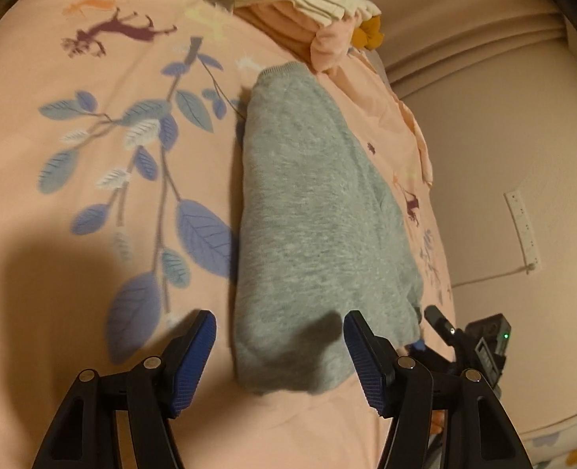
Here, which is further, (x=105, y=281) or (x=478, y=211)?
(x=478, y=211)

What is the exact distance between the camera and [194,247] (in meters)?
0.121

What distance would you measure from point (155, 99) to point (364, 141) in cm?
36.8

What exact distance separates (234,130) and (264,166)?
0.059 m

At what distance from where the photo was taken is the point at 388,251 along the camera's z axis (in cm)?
23.8

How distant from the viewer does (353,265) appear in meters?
0.147

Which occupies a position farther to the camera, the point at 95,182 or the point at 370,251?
the point at 370,251

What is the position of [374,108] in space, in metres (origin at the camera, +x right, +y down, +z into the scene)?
(0.213, -0.317, 0.524)

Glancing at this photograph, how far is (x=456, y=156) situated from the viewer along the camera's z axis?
1.070 m

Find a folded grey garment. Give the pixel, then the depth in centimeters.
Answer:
[316,233], 13.6 centimeters

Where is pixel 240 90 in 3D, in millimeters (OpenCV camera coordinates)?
(-45, -140, 203)

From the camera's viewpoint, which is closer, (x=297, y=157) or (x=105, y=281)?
(x=105, y=281)

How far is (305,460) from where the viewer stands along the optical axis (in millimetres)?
114

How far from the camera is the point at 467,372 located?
0.061m

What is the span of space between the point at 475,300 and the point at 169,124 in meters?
1.277

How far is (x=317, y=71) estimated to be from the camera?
377 mm

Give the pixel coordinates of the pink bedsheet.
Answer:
(66, 226)

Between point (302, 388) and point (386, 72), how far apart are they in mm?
1663

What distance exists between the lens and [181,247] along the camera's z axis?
0.379ft
